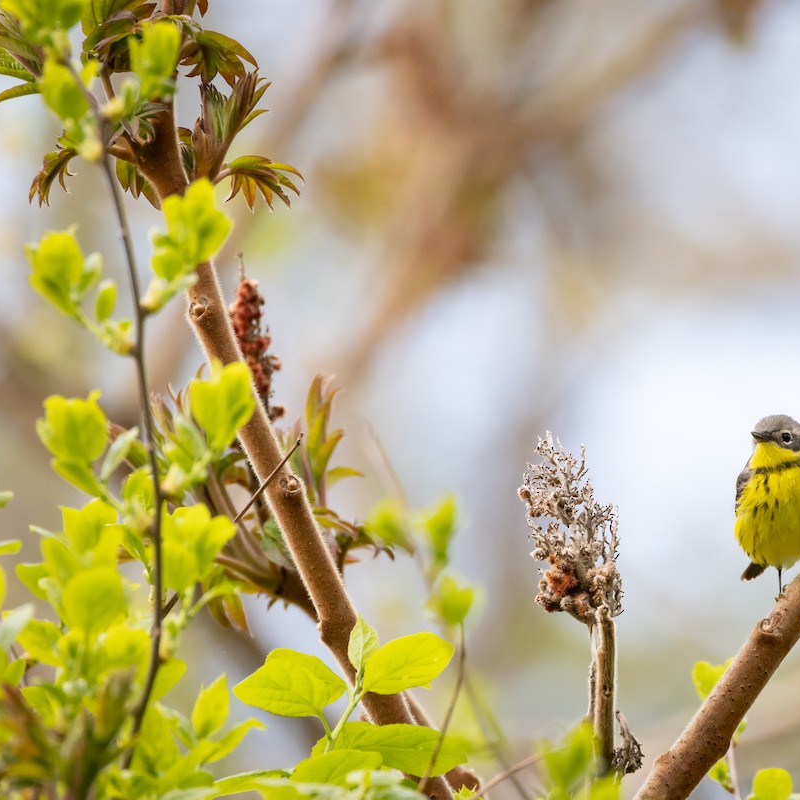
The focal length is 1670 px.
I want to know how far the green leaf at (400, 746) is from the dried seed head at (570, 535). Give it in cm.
That's roughly 12.4 centimeters.

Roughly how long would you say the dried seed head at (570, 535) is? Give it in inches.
About 3.6 inches.

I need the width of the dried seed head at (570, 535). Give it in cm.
Approximately 4.0 centimeters.

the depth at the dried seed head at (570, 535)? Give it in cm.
Approximately 78.3 centimeters.

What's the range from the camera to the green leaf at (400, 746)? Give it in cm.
That's 75.0 centimeters.

